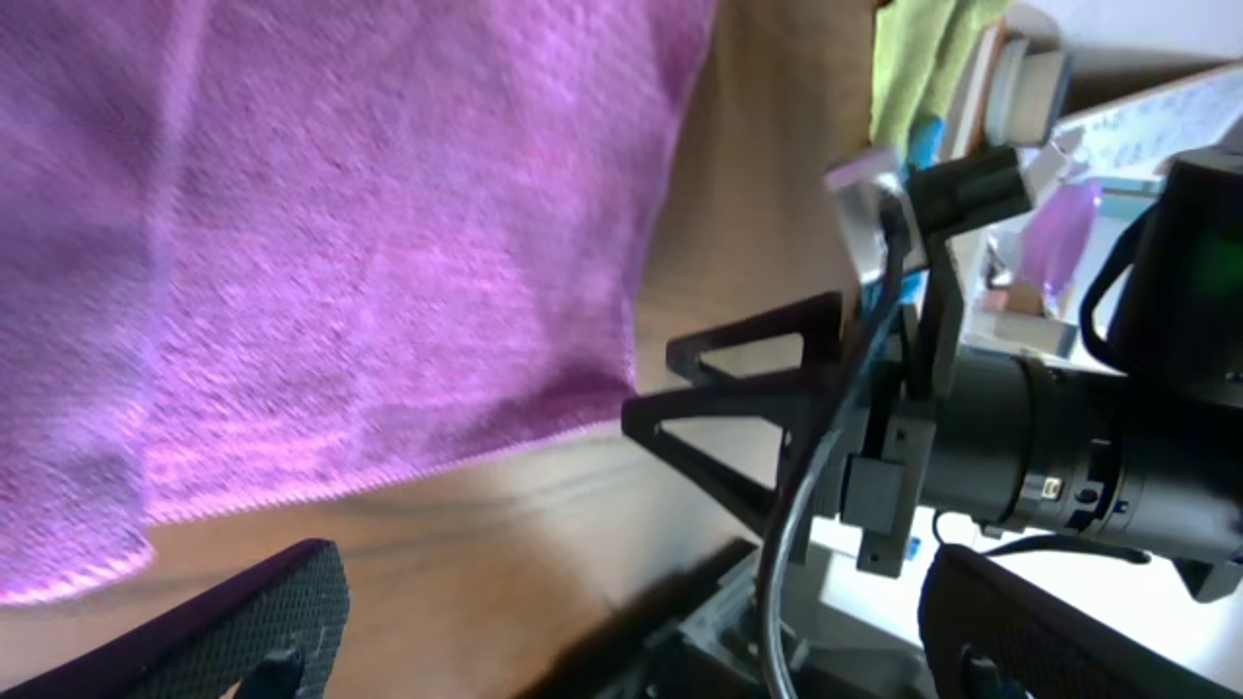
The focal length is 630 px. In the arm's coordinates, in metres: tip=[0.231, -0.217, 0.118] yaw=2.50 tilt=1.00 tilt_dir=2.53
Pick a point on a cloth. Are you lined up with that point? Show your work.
Cloth: pixel (350, 232)
Where the gripper would land if it went straight down: (200, 365)
Error right in the picture: about 0.048 m
Error up in the picture: about 0.025 m
Picture right, in the arm's axes = (cos(yaw), sin(yaw)) = (cos(2.50), sin(2.50)) = (-0.801, 0.598)
Picture up, in the arm's axes = (-sin(yaw), cos(yaw)) = (-0.598, -0.801)
Move = error right * picture right + error up * picture up = 0.048 * (-0.801, 0.598) + 0.025 * (-0.598, -0.801) = (-0.053, 0.009) m
New position = tip + move = (0.231, -0.217) + (-0.053, 0.009) = (0.178, -0.208) m
Length of the move = sqrt((-0.053)^2 + 0.009^2) = 0.054 m
Lined up (within 0.02 m)? 0.054 >= 0.02, so no
